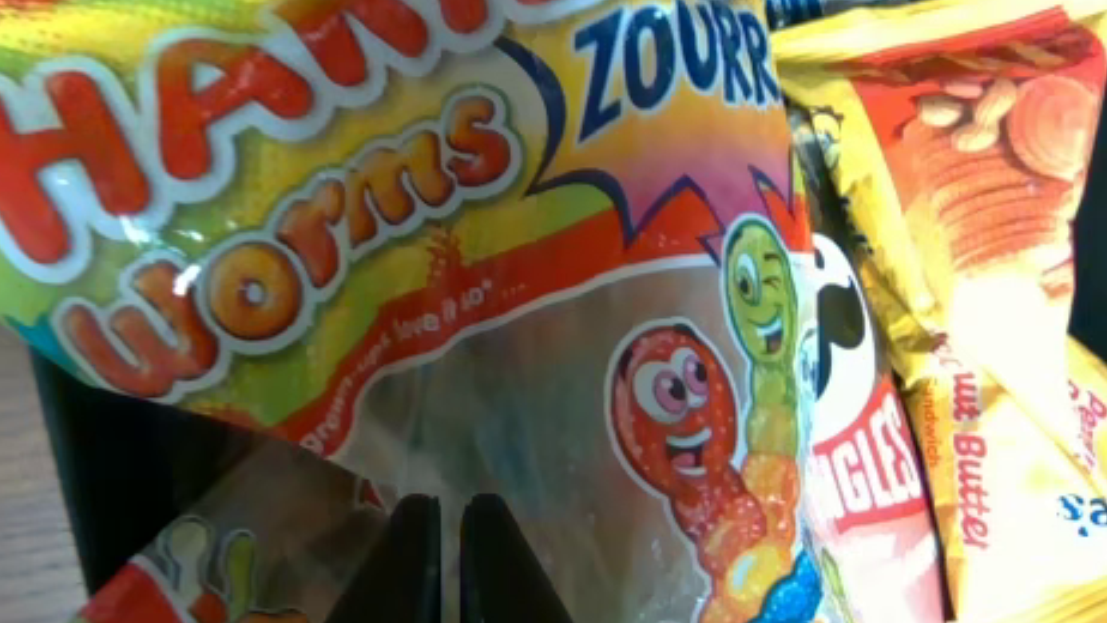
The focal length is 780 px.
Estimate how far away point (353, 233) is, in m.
0.094
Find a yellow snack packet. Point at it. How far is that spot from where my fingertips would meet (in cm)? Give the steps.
Where the fingertips would meet: pixel (438, 535), depth: about 9.5 cm
Yellow snack packet: pixel (950, 82), depth: about 13.7 cm
Ahead = object depth - fingertip depth = 13.7 - 9.5 = 4.2 cm
Right of the fingertips: about 9.1 cm
Down from the fingertips: about -6.5 cm
Distance = sqrt(ahead^2 + right^2 + down^2) = sqrt(4.2^2 + 9.1^2 + (-6.5)^2) = 11.9 cm
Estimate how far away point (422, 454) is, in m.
0.095
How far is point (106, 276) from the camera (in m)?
0.089
